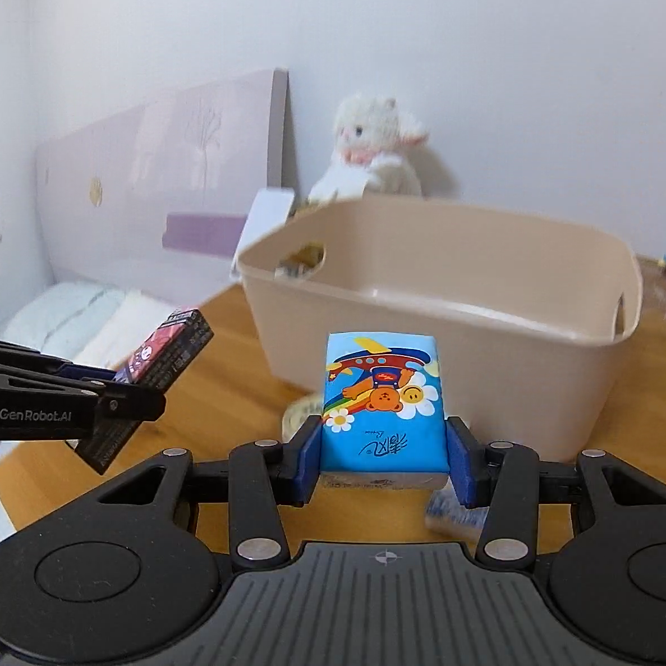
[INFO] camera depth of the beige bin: 41.0 cm.
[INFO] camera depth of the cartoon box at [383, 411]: 13.8 cm.
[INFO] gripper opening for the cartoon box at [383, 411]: 4.0 cm.
